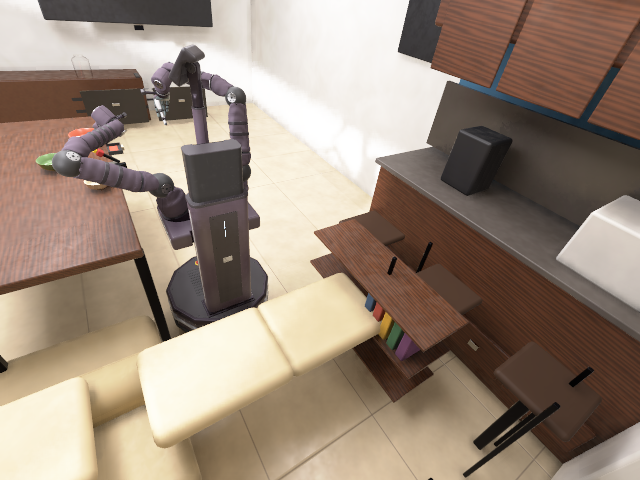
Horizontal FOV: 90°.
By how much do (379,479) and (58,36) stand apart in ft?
17.383

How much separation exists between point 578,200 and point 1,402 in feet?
9.374

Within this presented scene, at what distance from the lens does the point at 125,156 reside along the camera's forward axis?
3572 millimetres

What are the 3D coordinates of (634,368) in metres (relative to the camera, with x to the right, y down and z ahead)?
(1.247, 0.510, 1.273)

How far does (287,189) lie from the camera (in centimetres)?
342.0

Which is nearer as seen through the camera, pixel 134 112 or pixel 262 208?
pixel 262 208

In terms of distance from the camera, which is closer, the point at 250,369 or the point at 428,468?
the point at 250,369

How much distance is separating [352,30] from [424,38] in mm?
927

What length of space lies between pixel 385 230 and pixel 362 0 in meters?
2.277

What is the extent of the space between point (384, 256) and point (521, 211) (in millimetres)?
834

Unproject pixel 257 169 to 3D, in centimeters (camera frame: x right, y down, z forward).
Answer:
(-71.7, -80.9, 368.2)

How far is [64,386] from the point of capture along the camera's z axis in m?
1.197

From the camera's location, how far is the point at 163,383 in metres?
1.245

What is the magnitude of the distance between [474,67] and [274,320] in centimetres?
157.9

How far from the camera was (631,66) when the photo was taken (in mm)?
1133

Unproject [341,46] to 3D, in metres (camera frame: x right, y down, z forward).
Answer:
(0.217, -1.956, 3.245)

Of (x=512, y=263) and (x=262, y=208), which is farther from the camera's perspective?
(x=262, y=208)

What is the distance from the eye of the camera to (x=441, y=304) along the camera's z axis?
4.955ft

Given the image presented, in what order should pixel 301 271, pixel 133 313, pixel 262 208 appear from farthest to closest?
pixel 262 208 → pixel 301 271 → pixel 133 313

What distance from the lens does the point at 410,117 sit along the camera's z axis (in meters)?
2.767

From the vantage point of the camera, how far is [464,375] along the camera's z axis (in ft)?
6.491

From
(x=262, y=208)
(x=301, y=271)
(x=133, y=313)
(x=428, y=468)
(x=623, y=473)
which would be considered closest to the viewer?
(x=623, y=473)

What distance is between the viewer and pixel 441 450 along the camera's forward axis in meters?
1.640
